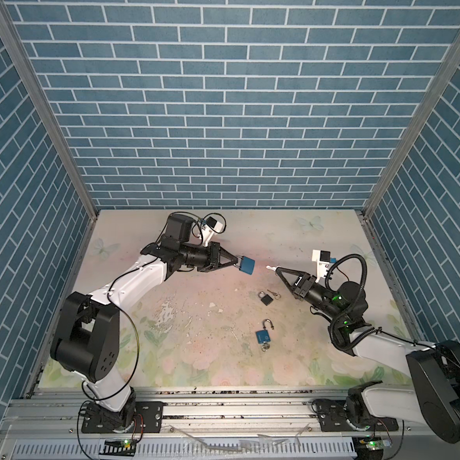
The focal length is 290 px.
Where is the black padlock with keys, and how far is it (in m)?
(266, 299), 0.976 m
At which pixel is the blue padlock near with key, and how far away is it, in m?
(263, 336), 0.883 m
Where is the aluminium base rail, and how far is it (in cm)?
(203, 428), 74.6 cm
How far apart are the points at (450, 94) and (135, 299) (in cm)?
103.0
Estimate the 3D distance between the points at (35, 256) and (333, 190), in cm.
110.8
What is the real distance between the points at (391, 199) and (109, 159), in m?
1.086
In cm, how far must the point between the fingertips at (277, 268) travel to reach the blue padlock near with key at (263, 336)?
23.4
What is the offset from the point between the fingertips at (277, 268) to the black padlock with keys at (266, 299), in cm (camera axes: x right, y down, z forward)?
0.0, 12.1, 17.8
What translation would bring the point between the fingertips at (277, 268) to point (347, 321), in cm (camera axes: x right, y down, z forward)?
14.2, 11.2, -11.7
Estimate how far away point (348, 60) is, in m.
0.814
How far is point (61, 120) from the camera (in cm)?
94.8
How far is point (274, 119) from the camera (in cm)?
95.0
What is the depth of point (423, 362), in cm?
45.5
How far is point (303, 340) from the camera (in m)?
0.891
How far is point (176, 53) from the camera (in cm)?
80.0
